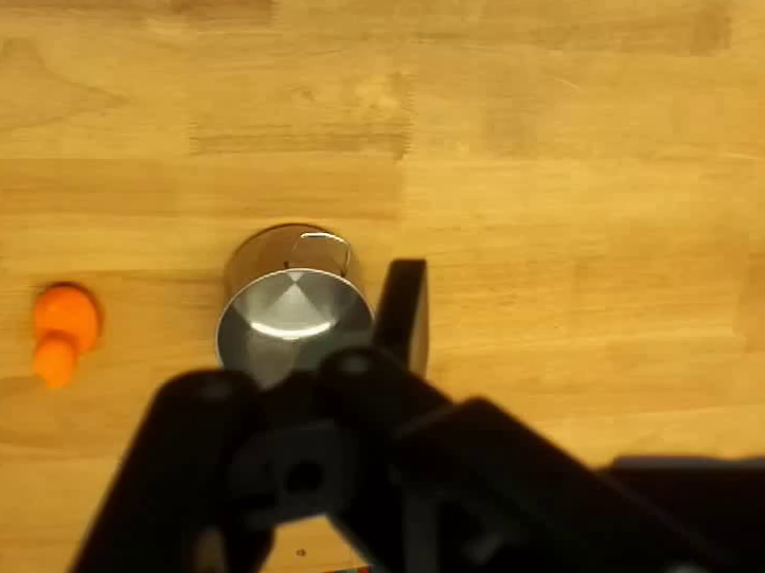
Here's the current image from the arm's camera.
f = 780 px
For the orange rubber duck at <66, 322> to get to the worktop at <570, 169>, it must be dragged across the image to the right.
From the pot at <290, 310>, the spot where the orange rubber duck at <66, 322> is lies, in the camera's frame, 12.3 cm left, 0.0 cm down and 4.8 cm back.
The vertical direction in the picture that takes the pot at <290, 310> to the worktop at <570, 169> is up.
